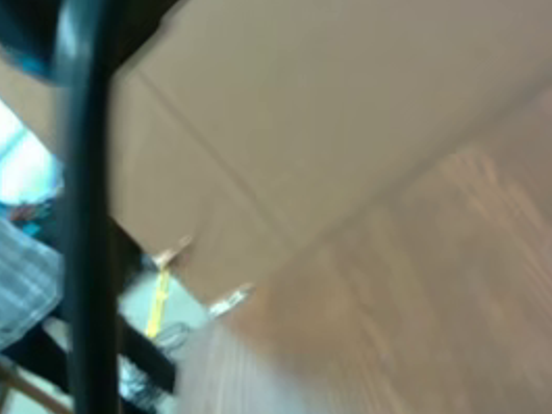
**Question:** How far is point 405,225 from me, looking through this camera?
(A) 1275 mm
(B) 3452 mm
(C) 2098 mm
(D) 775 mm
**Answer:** (D) 775 mm

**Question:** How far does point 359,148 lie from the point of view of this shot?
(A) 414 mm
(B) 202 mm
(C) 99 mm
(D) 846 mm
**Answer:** (D) 846 mm

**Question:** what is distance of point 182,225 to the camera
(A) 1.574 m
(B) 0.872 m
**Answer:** (B) 0.872 m

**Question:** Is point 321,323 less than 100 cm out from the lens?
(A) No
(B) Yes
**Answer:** (B) Yes

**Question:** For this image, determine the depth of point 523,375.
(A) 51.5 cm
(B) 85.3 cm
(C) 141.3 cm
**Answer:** (A) 51.5 cm

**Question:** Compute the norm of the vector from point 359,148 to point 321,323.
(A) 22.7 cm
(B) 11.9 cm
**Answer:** (A) 22.7 cm

